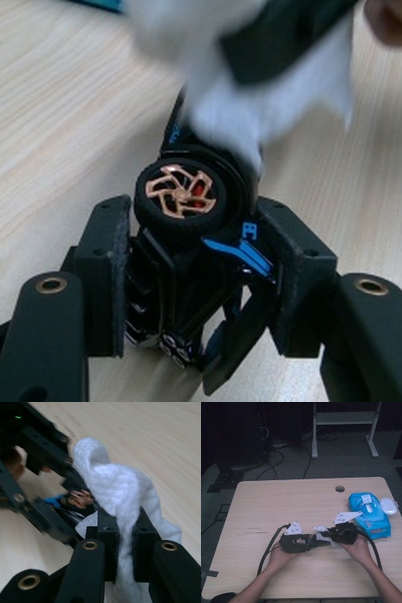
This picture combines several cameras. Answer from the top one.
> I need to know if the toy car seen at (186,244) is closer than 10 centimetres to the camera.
yes
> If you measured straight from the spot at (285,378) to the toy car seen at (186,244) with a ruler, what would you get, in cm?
7.7 centimetres
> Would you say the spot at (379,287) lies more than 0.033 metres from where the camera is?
yes
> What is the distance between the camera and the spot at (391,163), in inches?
8.5 inches
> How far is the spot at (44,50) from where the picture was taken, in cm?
23.0 centimetres
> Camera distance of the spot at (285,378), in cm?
13.0 centimetres
